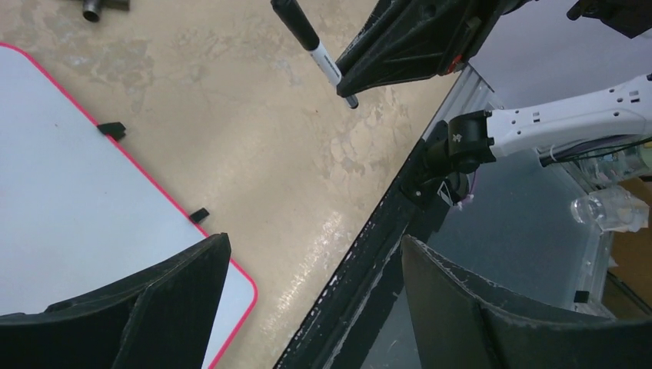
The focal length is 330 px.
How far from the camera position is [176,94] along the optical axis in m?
0.477

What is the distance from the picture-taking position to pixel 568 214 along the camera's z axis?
0.800 meters

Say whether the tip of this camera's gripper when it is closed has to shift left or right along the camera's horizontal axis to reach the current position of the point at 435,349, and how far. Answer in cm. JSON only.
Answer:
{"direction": "right", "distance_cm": 3.9}

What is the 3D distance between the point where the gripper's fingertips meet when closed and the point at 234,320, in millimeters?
296

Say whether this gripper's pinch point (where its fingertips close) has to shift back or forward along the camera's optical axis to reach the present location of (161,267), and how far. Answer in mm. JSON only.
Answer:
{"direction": "back", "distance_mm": 47}

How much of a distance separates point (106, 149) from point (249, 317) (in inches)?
10.91

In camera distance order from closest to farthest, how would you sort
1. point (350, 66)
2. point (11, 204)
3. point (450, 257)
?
point (350, 66) → point (11, 204) → point (450, 257)

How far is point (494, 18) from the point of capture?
214 millimetres

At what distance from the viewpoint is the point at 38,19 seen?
1.393 feet

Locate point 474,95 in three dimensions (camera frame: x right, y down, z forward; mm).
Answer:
(331, -212, 759)

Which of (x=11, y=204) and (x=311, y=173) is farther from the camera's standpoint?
(x=311, y=173)

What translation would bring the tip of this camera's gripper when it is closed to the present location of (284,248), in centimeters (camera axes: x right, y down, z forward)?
(-6.2, 6.7, 34.3)

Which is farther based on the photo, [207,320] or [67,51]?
[67,51]

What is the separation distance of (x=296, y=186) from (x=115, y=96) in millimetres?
277

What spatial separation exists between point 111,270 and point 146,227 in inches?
2.21

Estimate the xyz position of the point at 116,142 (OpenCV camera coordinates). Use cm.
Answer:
(-26.3, -5.5, 40.1)

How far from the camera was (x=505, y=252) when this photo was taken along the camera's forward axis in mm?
677

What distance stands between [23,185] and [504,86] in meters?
0.874

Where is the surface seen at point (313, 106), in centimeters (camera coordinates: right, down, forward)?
(-3.1, -14.0, 57.1)

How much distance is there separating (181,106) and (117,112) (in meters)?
0.082

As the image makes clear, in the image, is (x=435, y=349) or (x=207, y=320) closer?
(x=435, y=349)

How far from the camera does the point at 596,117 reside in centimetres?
42.0

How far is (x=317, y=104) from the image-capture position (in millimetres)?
577

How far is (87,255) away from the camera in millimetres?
350

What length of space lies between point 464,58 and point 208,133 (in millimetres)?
368

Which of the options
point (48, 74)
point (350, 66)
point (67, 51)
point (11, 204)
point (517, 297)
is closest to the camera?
point (517, 297)

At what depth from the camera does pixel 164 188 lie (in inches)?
17.33
